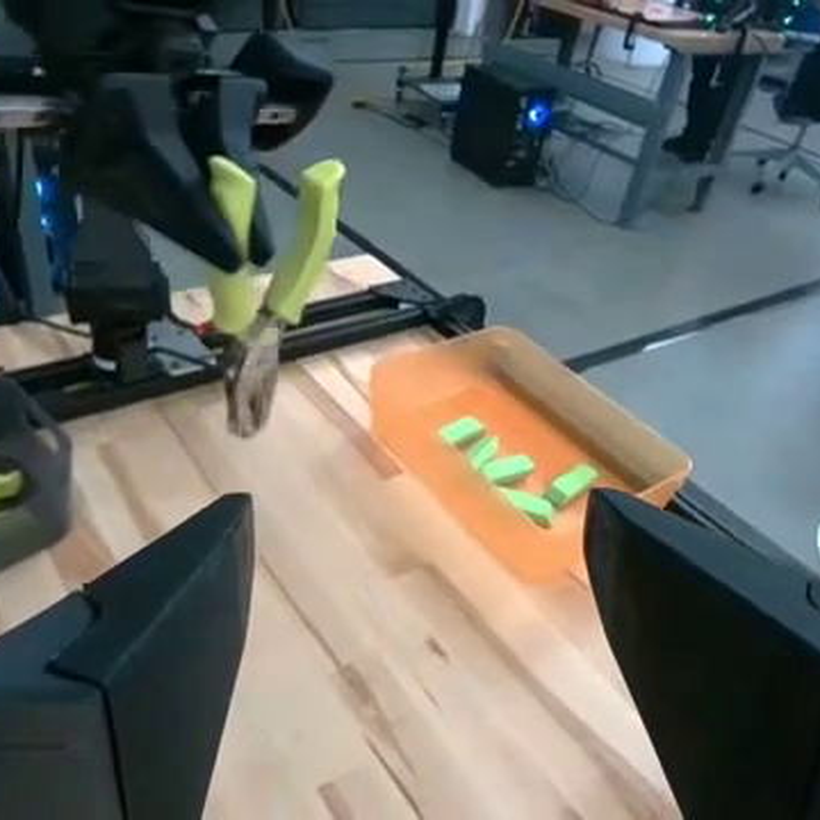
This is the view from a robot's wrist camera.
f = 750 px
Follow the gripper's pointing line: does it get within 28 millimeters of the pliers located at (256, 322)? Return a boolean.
False

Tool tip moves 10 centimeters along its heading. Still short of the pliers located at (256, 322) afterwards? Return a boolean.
True

